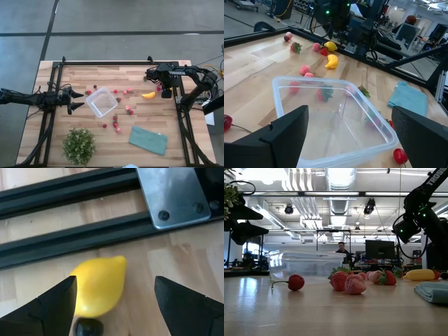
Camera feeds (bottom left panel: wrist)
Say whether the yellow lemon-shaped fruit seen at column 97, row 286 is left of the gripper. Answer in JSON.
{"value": true}
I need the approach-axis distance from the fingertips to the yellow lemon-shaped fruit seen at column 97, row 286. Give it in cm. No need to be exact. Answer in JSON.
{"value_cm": 2}
